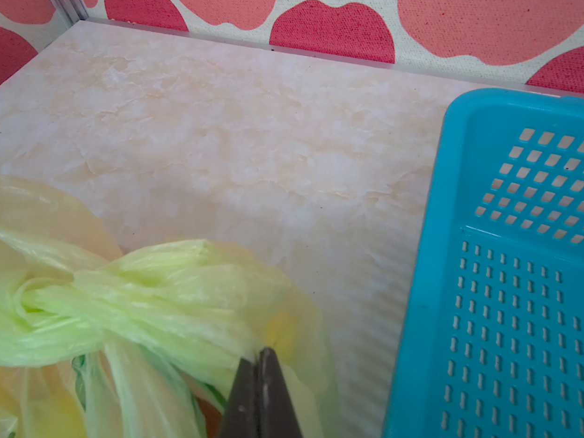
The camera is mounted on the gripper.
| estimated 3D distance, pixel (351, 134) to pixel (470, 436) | 24.9 cm |
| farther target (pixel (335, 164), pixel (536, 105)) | pixel (335, 164) |
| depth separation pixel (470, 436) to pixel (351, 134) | 12.5 cm |
